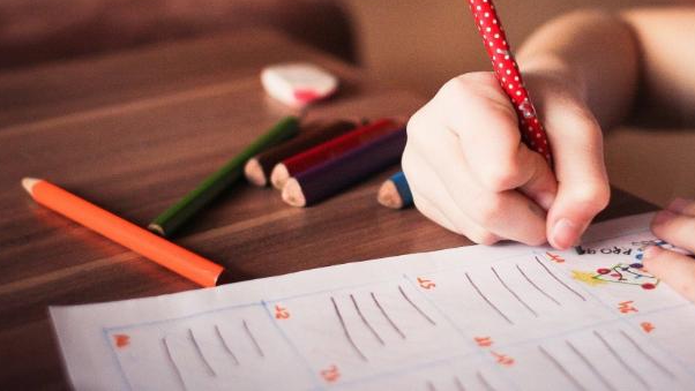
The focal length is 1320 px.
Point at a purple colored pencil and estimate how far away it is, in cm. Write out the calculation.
Location: (345, 170)
Edge pixels: (283, 200), (406, 138)
Span in the image = sqrt((406 - 283)^2 + (200 - 138)^2) = 138 px
True span ≈ 5.9 cm
Distance = focal length * true span / span in the image = 1320 * 5.9 / 138 = 56.4 cm
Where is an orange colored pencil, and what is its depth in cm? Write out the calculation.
Location: (124, 233)
Edge pixels: (22, 180), (216, 279)
Span in the image = sqrt((216 - 22)^2 + (279 - 180)^2) = 218 px
True span ≈ 8.6 cm
Distance = focal length * true span / span in the image = 1320 * 8.6 / 218 = 52.1 cm
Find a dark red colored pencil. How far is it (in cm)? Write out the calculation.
Location: (328, 150)
Edge pixels: (270, 178), (394, 121)
Span in the image = sqrt((394 - 270)^2 + (178 - 121)^2) = 136 px
True span ≈ 5.9 cm
Distance = focal length * true span / span in the image = 1320 * 5.9 / 136 = 57.3 cm
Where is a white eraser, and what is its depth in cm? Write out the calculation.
Location: (298, 83)
Edge pixels: (260, 79), (336, 85)
Span in the image = sqrt((336 - 260)^2 + (85 - 79)^2) = 76 px
True span ≈ 4.0 cm
Distance = focal length * true span / span in the image = 1320 * 4.0 / 76 = 69.5 cm
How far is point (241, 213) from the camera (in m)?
0.548
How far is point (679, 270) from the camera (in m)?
0.495
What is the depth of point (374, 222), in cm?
54.2
